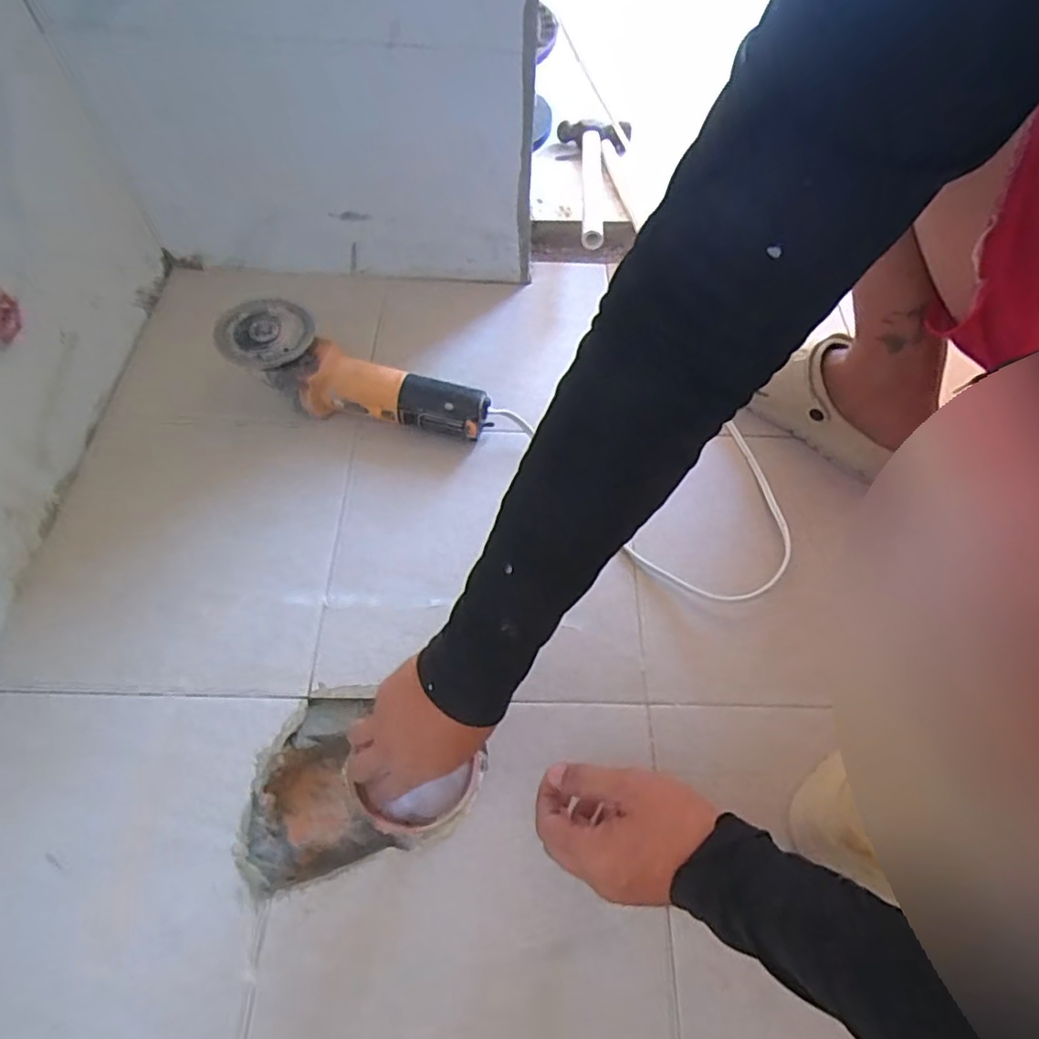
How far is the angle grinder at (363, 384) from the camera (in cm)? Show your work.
Endpoints: (218, 320), (475, 440)
Real size: about 30.9 cm
Apparent size = sqrt((475 - 218)^2 + (440 - 320)^2) = 284 px
Focal length: about 590 px
Depth = focal length * real size / apparent size = 590 * 30.9 / 284 = 64.2 cm
